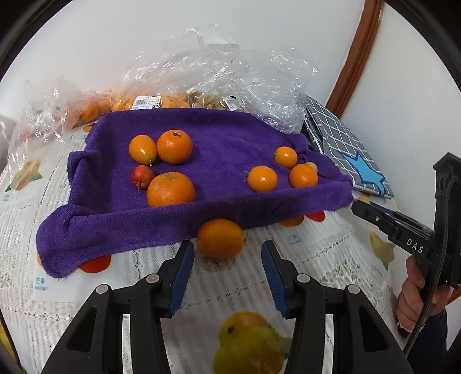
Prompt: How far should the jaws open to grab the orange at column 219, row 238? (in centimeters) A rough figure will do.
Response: 3 centimeters

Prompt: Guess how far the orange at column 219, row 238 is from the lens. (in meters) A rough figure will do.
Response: 0.12 meters

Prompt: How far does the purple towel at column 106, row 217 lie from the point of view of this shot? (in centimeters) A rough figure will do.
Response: 10 centimeters

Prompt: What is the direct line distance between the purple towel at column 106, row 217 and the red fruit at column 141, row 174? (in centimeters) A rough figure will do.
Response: 7 centimeters

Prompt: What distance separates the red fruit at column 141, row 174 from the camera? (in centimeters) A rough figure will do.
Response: 15 centimeters

